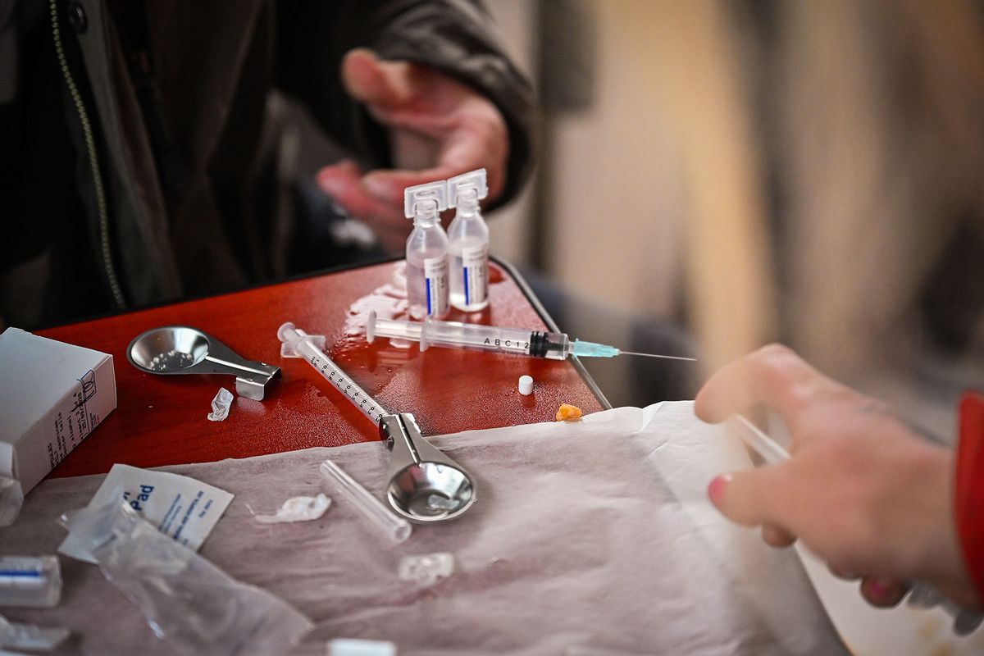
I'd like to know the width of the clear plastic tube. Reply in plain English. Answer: For the clear plastic tube, the width is 0.7 cm.
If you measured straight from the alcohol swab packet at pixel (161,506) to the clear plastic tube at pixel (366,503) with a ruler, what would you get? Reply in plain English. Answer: distance from the alcohol swab packet at pixel (161,506) to the clear plastic tube at pixel (366,503) is roughly 7.1 cm
